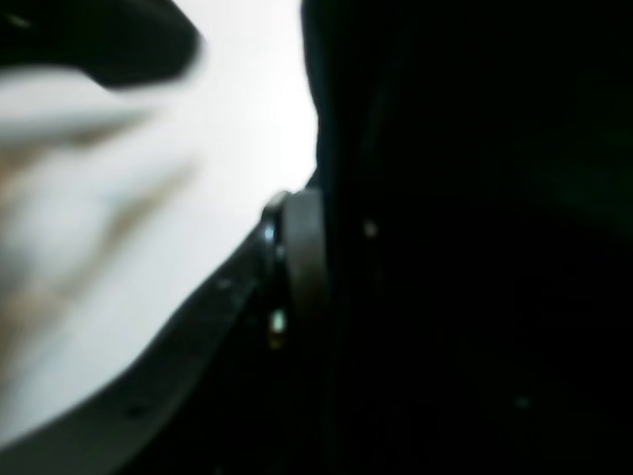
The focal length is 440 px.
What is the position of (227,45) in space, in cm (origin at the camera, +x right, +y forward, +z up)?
(-4.9, 25.3, 10.6)

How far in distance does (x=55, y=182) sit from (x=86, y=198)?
20mm

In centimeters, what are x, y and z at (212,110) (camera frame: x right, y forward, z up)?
(-5.4, 23.7, 6.6)

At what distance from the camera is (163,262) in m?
0.206

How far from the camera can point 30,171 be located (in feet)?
0.750

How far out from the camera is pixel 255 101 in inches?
9.36

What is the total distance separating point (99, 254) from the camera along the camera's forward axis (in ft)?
0.686

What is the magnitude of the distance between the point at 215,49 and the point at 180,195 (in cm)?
9.1

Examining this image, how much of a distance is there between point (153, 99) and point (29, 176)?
72mm

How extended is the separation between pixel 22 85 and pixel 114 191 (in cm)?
9.0

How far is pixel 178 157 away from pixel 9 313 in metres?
0.104

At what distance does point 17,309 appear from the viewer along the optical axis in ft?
0.665

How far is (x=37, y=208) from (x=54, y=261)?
0.100 feet

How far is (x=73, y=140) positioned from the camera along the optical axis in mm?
234

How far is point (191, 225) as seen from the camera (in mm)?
212

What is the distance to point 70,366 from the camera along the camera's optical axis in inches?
7.49

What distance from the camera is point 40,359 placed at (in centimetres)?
19.3

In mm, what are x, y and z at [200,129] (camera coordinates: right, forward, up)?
(-59, 232, 55)
